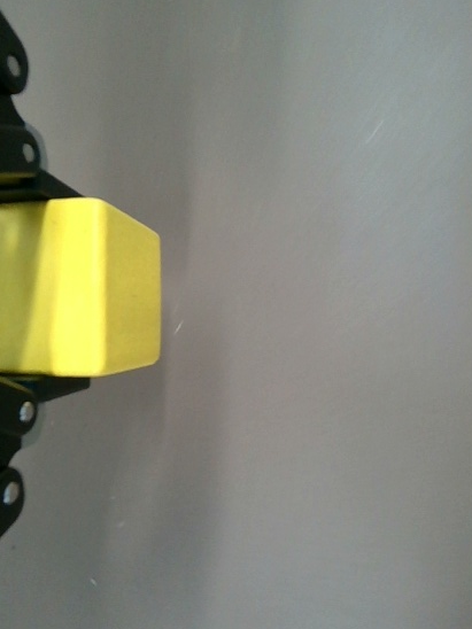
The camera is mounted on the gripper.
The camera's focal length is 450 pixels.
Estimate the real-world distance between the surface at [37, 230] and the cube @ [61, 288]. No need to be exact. roughly 2 centimetres
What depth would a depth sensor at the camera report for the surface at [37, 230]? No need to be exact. roughly 12 centimetres
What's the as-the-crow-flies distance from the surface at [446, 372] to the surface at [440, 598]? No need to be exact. roughly 11 centimetres
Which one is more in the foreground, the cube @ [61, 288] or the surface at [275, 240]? the cube @ [61, 288]
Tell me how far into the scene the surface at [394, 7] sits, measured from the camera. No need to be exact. roughly 24 centimetres
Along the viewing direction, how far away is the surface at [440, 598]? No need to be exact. roughly 22 centimetres
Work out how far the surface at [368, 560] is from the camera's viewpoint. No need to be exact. roughly 22 centimetres
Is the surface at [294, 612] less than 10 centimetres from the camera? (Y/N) N
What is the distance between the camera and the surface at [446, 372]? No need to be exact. roughly 22 centimetres
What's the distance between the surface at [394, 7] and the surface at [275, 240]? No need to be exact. roughly 14 centimetres
